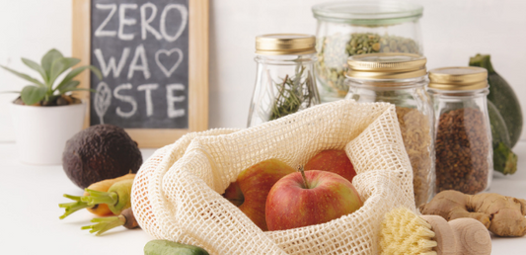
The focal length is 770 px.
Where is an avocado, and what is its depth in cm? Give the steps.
Position in the image: (100, 155)
Edge pixels: (62, 163), (137, 147)
Size in the image = √((137 - 62)² + (163 - 147)²) = 77 px
Actual size ≈ 8.3 cm
Distance = focal length × actual size / size in the image = 770 × 8.3 / 77 = 83.0 cm
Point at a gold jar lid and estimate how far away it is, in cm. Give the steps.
Position in the image: (386, 66)
Edge pixels: (348, 66), (424, 65)
Size in the image = √((424 - 348)² + (66 - 65)²) = 76 px
Actual size ≈ 7.3 cm
Distance = focal length × actual size / size in the image = 770 × 7.3 / 76 = 74.0 cm
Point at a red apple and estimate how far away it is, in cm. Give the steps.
Position in the image: (310, 200)
Edge pixels: (265, 209), (355, 191)
Size in the image = √((355 - 265)² + (209 - 191)²) = 92 px
Actual size ≈ 7.5 cm
Distance = focal length × actual size / size in the image = 770 × 7.5 / 92 = 62.8 cm
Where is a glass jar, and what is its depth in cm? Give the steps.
Position in the image: (408, 103)
Edge pixels: (376, 53), (433, 194)
Size in the image = √((433 - 376)² + (194 - 53)²) = 152 px
Actual size ≈ 14.8 cm
Distance = focal length × actual size / size in the image = 770 × 14.8 / 152 = 75.0 cm
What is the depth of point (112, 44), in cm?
108.3
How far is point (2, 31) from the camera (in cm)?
110.2
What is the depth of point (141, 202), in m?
0.692
